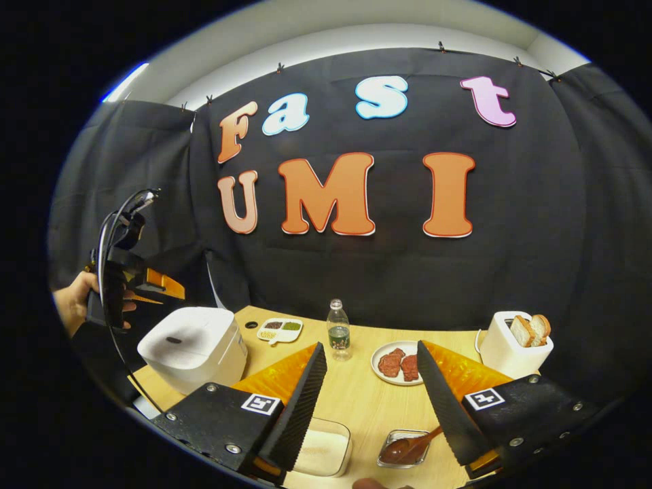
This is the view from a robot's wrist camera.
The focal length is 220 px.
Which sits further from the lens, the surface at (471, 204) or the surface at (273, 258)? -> The surface at (273, 258).
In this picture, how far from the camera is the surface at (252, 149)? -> Approximately 85.9 centimeters.
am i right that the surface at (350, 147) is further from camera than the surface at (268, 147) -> Nope.
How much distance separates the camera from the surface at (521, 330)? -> Approximately 29.4 centimeters.
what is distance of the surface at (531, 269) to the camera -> Approximately 49.1 centimeters.
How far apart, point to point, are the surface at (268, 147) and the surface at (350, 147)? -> Approximately 36.6 centimeters.
